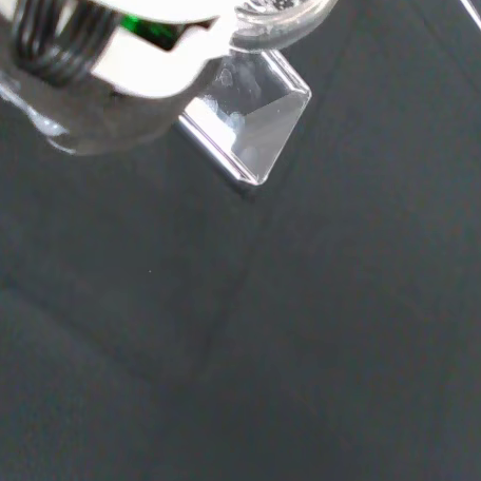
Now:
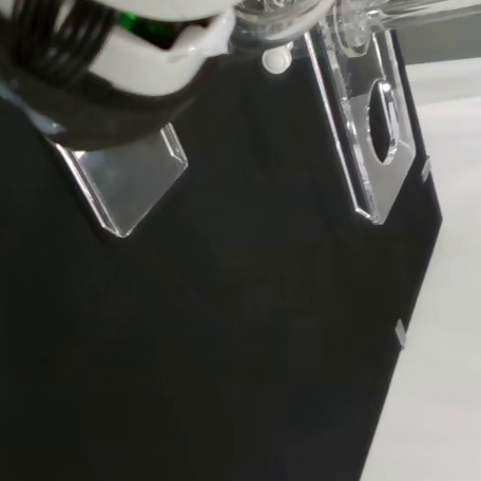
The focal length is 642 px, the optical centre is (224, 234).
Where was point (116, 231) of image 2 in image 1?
[252, 180]
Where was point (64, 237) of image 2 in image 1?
[202, 199]
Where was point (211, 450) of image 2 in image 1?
[423, 388]
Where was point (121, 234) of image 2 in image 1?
[258, 181]
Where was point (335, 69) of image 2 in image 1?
out of view
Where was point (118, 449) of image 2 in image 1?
[318, 400]
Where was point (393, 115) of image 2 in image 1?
out of view
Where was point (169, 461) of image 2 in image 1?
[377, 405]
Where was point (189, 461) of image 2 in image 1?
[400, 402]
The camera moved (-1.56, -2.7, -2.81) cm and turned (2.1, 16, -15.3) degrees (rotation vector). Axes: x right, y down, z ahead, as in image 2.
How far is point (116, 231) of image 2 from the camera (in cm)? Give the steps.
In image 1: (252, 180)
Lens distortion: small
Corrected for the turn = (252, 180) rotated by (-2.1, -16, 15.3) degrees = (83, 188)
Disparity in y = 188 − 231 = -43 px
Pixels from centre = 188 − 234 = -46 px
Depth = (focal length × move down − pixels from centre × move ahead) ÷ disparity = (642 × (-2.7) − (-46) × (-2.81)) ÷ (-43) = (-1733.4 − 129.26) ÷ (-43) = -1862.66 ÷ (-43) = 43.3 cm
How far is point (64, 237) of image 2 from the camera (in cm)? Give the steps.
In image 1: (202, 199)
Lens distortion: small
Corrected for the turn = (202, 199) rotated by (-2.1, -16, 15.3) degrees = (26, 192)
Disparity in y = 192 − 237 = -45 px
Pixels from centre = 192 − 234 = -42 px
Depth = (focal length × move down − pixels from centre × move ahead) ÷ disparity = (642 × (-2.7) − (-42) × (-2.81)) ÷ (-45) = (-1733.4 − 118.02) ÷ (-45) = -1851.42 ÷ (-45) = 41.1 cm
